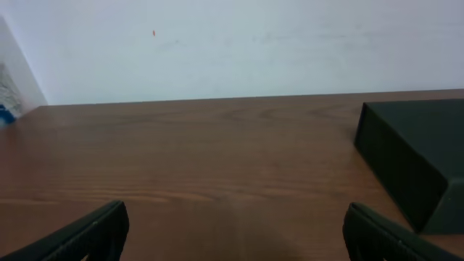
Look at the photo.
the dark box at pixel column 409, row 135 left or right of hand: right
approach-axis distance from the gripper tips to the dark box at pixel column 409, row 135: 19 centimetres
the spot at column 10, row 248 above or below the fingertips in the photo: below
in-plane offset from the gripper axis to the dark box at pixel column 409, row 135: 22 centimetres to the right / 6 centimetres down
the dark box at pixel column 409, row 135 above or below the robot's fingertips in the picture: above
